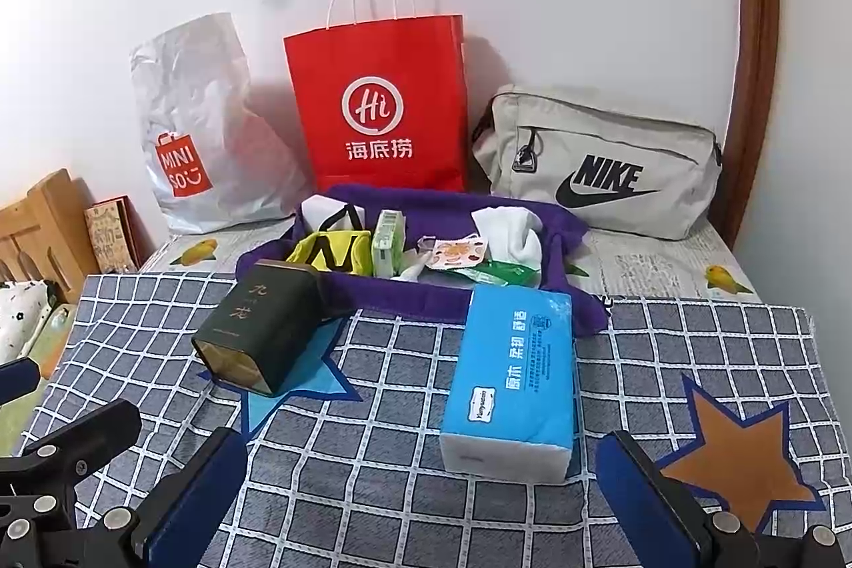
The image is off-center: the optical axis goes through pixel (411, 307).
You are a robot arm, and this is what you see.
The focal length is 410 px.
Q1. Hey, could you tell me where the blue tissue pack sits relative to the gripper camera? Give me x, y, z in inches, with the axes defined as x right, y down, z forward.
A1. (2.2, 2.6, 10.2)

